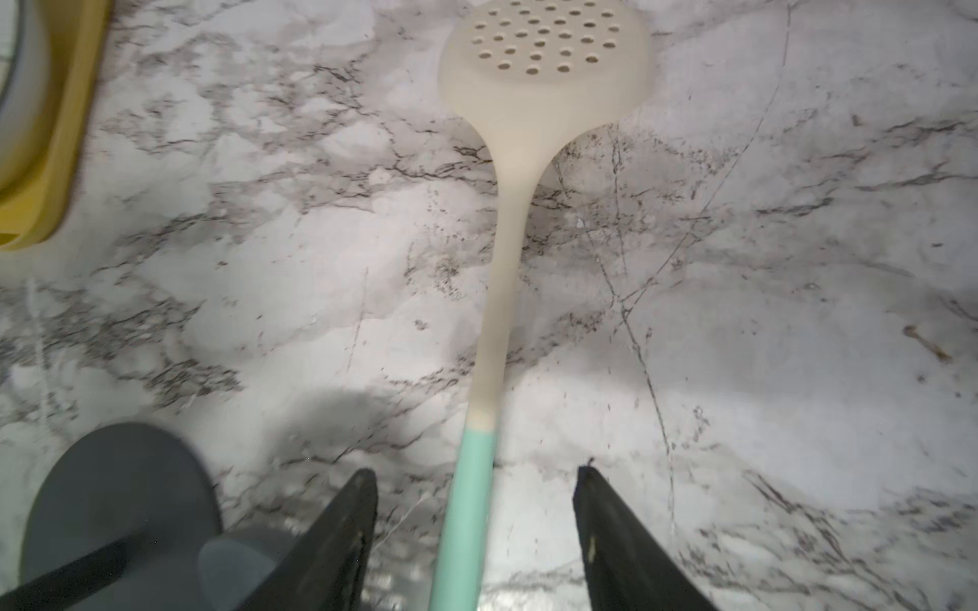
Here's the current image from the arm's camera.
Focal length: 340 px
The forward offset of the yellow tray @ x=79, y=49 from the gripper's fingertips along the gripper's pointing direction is 22.8 centimetres.
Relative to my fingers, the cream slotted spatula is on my right.
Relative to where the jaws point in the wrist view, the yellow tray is 12.7 centimetres up.
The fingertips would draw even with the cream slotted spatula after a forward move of 11.4 centimetres.
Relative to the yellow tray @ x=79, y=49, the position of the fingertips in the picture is lower.
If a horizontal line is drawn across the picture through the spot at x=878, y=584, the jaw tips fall above it.
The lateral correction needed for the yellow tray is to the left.
